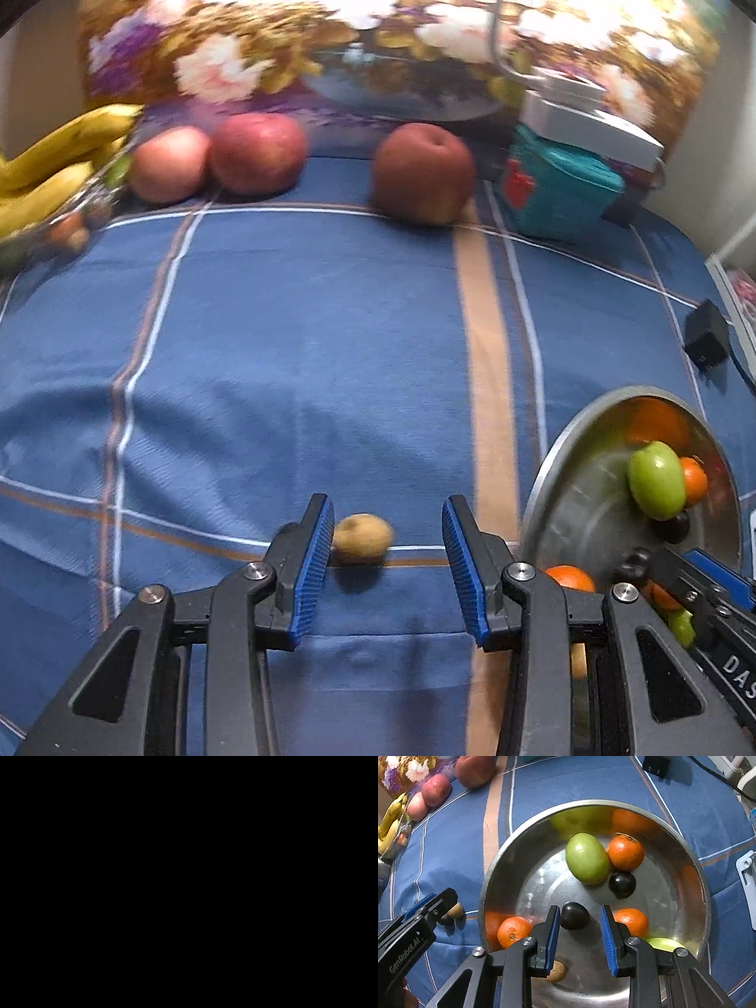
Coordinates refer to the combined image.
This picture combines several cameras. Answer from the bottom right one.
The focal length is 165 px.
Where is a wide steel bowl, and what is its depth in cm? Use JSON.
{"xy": [703, 888], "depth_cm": 12.6}
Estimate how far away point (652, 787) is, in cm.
19.5
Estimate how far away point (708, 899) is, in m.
0.122
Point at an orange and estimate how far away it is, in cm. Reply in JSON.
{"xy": [512, 931], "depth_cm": 13.8}
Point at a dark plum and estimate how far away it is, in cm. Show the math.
Position in the image: (574, 919)
Edge pixels: (575, 901), (575, 930)
Apparent span = 930 - 901 = 29 px
Actual span: about 2.7 cm
Distance = focal length * actual span / apparent span = 165 * 2.7 / 29 = 15.4 cm
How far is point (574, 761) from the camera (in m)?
0.222
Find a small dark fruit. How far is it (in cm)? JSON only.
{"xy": [445, 920], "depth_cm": 16.9}
